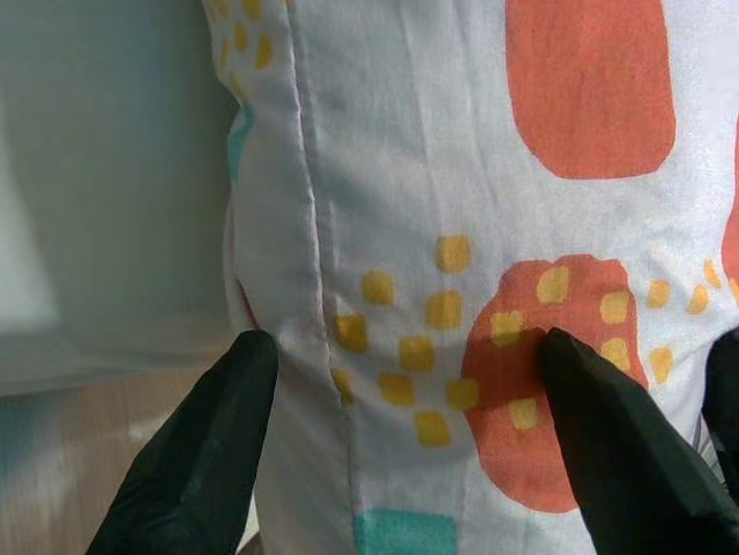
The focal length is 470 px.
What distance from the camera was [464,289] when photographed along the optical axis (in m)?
0.102

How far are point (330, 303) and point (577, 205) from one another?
6.0 cm

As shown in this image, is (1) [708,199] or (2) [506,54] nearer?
(2) [506,54]

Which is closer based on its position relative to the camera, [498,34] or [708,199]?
[498,34]

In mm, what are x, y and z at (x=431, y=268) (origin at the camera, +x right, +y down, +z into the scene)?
(12, -1, 100)

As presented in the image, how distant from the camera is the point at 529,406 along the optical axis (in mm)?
109

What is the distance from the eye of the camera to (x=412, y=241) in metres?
0.099

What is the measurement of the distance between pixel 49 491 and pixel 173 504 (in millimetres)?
549

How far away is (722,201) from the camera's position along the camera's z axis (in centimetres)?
12.4

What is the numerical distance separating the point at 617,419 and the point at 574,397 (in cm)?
1.2

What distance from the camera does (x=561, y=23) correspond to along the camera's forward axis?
101 millimetres

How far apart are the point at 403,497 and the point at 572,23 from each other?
0.375ft

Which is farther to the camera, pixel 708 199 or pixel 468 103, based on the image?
pixel 708 199

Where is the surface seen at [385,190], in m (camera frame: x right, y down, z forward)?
(0.002, -0.018, 0.097)

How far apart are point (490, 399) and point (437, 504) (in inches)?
1.14

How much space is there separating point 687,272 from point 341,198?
9.3 cm

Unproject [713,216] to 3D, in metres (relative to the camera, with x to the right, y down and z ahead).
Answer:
(0.089, -0.015, 0.123)

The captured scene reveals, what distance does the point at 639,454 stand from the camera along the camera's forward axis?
0.236ft

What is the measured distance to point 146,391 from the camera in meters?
0.545

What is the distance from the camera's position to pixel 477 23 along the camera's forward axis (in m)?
0.095

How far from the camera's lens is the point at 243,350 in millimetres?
94
